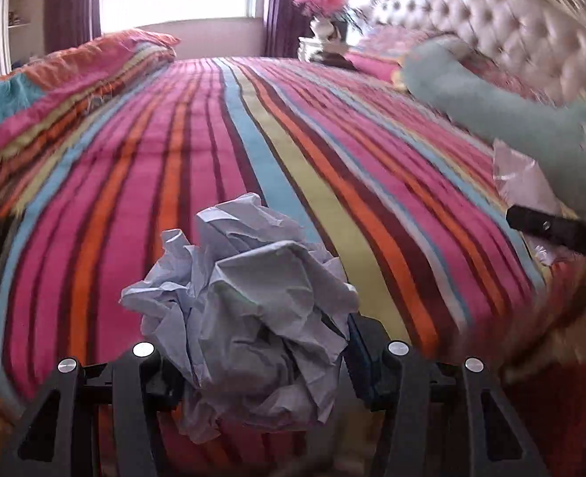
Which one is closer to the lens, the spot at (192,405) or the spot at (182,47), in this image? spot at (192,405)
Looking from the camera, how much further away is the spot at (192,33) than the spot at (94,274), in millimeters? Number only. 1889
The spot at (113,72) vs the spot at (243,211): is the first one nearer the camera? No
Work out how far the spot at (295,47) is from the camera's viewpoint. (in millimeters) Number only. 2288
